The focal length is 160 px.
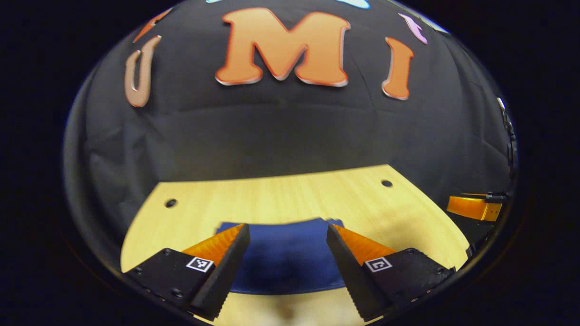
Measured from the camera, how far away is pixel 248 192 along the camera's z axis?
1.828 feet

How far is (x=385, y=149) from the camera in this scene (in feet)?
2.033

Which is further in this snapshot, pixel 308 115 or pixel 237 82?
pixel 308 115

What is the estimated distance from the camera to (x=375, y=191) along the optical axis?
1.700 ft

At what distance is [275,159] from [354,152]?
0.329 m

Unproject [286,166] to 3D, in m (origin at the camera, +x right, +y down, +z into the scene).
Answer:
(-0.012, 0.017, 0.599)

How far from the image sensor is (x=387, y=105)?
18.42 inches

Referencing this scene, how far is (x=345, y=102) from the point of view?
17.26 inches

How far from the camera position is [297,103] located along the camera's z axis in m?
0.423

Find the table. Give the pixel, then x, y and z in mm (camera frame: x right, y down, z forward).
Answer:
(289, 198), at (-2, 143, 529)

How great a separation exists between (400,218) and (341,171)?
355 millimetres

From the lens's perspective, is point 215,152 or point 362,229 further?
point 215,152

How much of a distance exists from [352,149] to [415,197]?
0.366 meters

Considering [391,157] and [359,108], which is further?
[391,157]

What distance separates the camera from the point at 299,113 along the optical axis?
0.447 metres

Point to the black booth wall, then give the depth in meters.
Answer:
(289, 131), 0.489 meters

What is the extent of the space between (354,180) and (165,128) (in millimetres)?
772

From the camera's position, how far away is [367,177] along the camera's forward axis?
0.605 metres

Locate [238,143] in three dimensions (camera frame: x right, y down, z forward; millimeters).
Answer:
(-174, -74, 495)

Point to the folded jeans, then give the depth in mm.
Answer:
[285, 260], 277 mm
